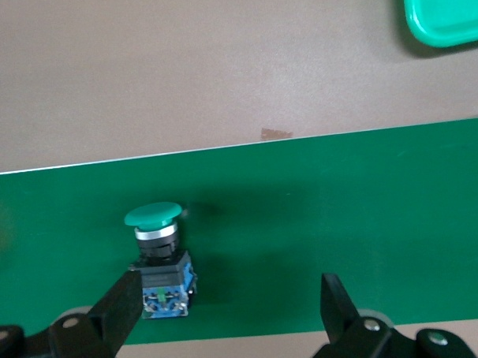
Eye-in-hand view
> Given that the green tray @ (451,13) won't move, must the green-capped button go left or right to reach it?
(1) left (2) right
2
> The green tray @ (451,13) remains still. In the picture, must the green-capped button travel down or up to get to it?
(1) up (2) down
1
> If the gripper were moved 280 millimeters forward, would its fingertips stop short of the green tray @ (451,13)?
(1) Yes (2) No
2
